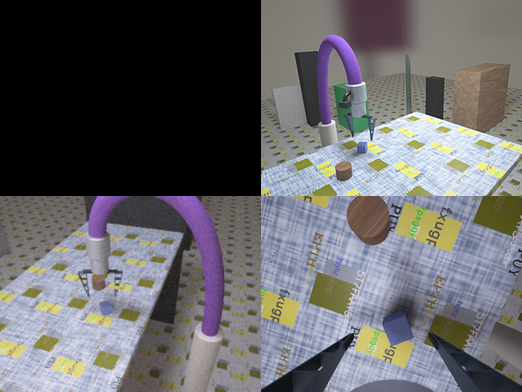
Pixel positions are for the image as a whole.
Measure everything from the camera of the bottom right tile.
viewer distance to the cylinder at [369, 218]:
169 mm
measured depth of the surface at [342, 308]:
225 mm
depth at the cube at [397, 328]:
192 mm
